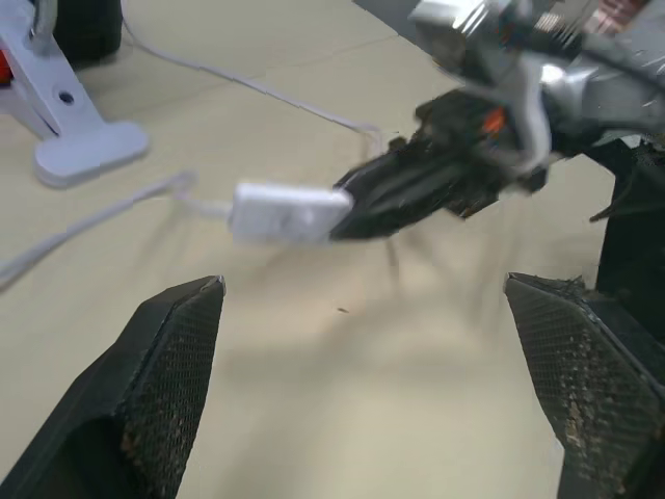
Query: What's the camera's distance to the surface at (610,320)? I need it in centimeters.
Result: approx. 6.9 centimeters
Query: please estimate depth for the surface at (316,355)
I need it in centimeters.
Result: approx. 23.8 centimeters
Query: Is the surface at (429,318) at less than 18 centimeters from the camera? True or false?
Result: false
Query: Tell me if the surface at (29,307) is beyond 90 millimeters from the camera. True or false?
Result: true
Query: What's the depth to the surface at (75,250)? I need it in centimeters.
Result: approx. 22.6 centimeters
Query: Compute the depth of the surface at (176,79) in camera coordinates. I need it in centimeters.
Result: approx. 36.0 centimeters
